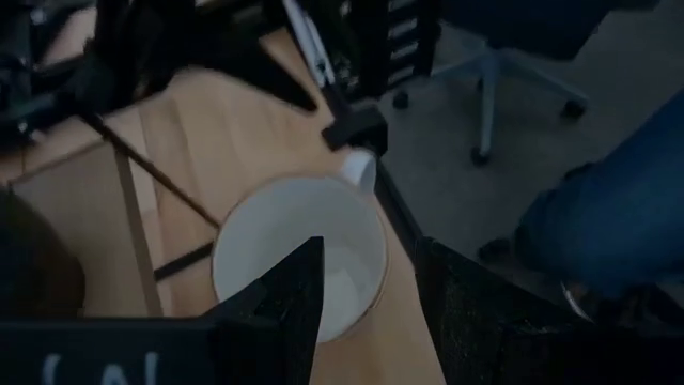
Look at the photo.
Estimate the true distance between the surface at (357, 352) and the surface at (319, 222). (Unit: centimetres)
roughly 13.1 cm
What is the distance between the camera and the surface at (577, 253)? (Unit: centimetres)
roughly 44.7 cm
is the surface at (110, 334) further away than 2 cm from cam
Reply YES or NO.
YES
I'm trying to figure out if the surface at (319, 222) or the surface at (522, 198) is closer to the camera. Which?
the surface at (319, 222)
